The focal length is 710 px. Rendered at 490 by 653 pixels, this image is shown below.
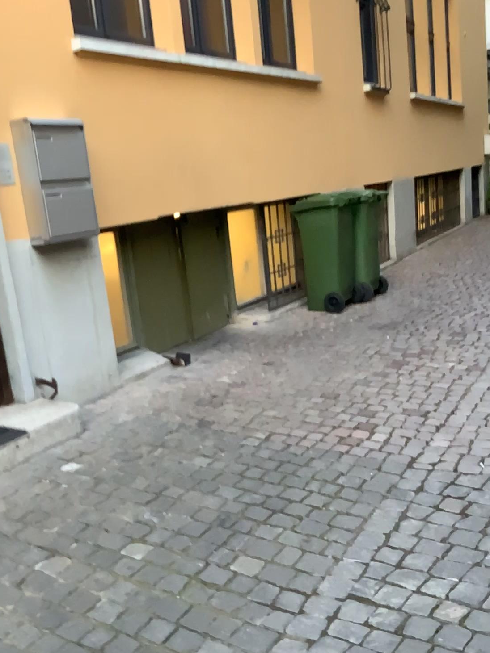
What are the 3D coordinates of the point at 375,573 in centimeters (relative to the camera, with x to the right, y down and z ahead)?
(44, 84, 242)

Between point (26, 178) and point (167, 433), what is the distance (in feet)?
5.28

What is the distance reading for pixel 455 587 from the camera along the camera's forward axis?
2.28 meters

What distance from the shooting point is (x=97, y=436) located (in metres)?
3.81

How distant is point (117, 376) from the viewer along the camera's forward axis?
4.86 meters

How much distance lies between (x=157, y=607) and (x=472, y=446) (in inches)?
71.2

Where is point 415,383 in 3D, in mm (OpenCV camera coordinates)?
(1055, 352, 4450)

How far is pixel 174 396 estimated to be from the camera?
4.44m

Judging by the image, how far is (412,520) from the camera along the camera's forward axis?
2768 mm

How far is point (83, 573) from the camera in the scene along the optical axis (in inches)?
98.7

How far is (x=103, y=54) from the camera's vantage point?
14.7 ft

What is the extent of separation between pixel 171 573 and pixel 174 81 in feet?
11.8

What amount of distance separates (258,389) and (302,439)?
2.91ft

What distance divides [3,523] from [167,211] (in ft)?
8.75

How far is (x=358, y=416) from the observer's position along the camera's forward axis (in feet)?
13.0

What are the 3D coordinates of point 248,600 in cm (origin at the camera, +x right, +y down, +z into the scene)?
(1, 90, 231)

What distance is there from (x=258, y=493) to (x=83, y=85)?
9.04 ft

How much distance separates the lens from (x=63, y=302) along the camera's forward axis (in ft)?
13.9
